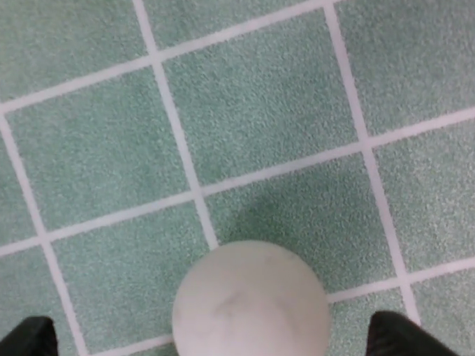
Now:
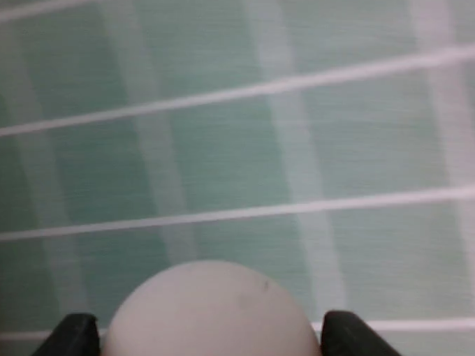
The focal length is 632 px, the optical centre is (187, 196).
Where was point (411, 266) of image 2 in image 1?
[87, 162]
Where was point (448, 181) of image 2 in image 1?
[98, 61]
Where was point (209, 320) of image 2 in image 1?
moved
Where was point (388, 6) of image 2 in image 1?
out of view
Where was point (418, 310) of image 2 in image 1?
[107, 208]
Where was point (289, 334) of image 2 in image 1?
moved
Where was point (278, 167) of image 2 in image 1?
out of view
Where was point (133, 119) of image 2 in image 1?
out of view
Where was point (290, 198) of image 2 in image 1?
out of view
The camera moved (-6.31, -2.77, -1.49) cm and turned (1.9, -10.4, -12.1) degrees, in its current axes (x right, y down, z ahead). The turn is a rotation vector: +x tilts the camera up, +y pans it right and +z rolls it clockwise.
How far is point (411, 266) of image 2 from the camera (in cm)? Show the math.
In image 1: (87, 162)
Lens distortion: small
Without the rotation = (87, 162) rotated by (-1.9, 10.4, 12.1) degrees = (209, 175)
Parallax in x = 209 - 411 = -202 px
Pixels from centre = 209 - 187 = 22 px
Depth = (focal length * move right - pixels from centre * move ahead) / parallax = (632 * (-6.31) - 22 * (-1.49)) / (-202) = (-3987.92 - (-32.78)) / (-202) = -3955.14 / (-202) = 19.6 cm
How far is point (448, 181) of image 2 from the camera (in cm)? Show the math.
In image 1: (98, 61)
Lens distortion: small
Without the rotation = (98, 61) rotated by (-1.9, 10.4, 12.1) degrees = (240, 80)
Parallax in x = 240 - 448 = -208 px
Pixels from centre = 240 - 187 = 53 px
Depth = (focal length * move right - pixels from centre * move ahead) / parallax = (632 * (-6.31) - 53 * (-1.49)) / (-208) = (-3987.92 - (-78.97)) / (-208) = -3908.95 / (-208) = 18.8 cm
